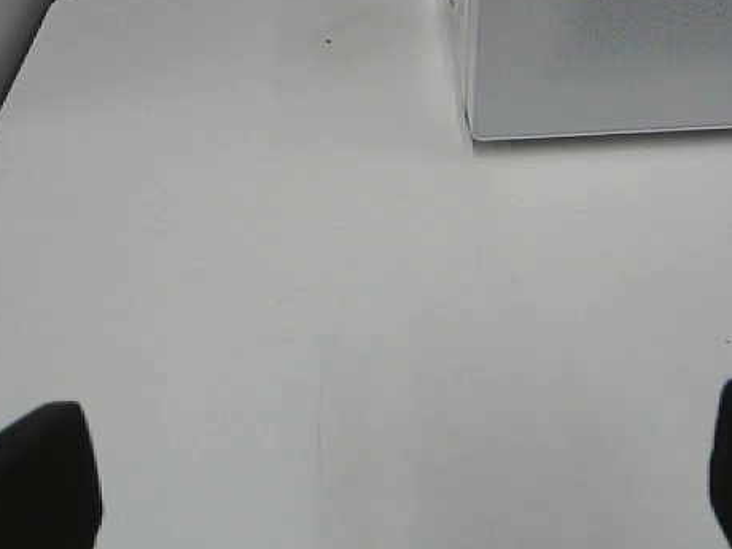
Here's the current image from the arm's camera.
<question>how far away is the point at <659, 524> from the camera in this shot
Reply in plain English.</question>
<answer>The point at <659, 524> is at a depth of 0.367 m.</answer>
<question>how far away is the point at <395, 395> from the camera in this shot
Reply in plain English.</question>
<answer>The point at <395, 395> is at a depth of 0.423 m.</answer>
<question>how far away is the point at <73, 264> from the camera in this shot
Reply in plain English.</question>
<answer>The point at <73, 264> is at a depth of 0.503 m.</answer>
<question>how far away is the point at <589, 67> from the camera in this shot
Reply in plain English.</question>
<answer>The point at <589, 67> is at a depth of 0.488 m.</answer>
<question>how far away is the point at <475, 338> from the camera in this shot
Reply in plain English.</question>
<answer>The point at <475, 338> is at a depth of 0.444 m.</answer>
